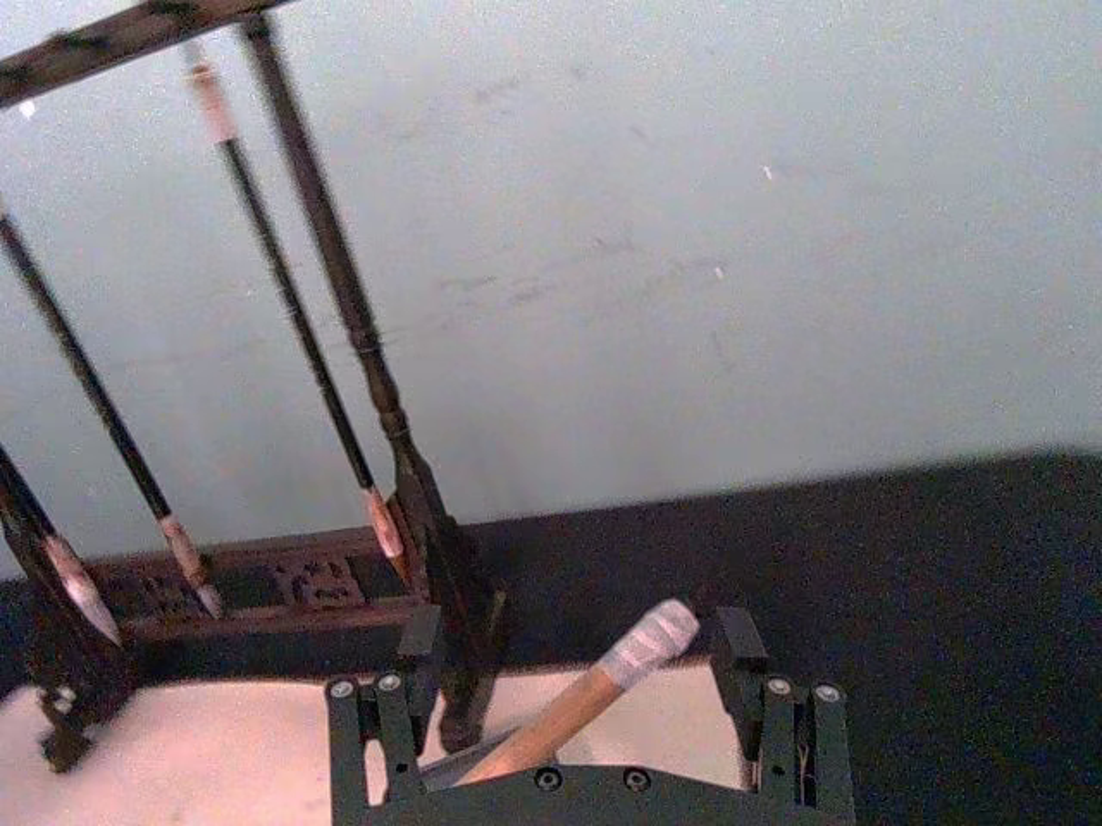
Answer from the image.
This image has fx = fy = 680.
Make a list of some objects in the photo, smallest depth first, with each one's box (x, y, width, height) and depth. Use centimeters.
- wooden brush: [460, 599, 239, 184], 21.8 cm
- dark wooden brush rack: [0, 0, 508, 771], 35.7 cm

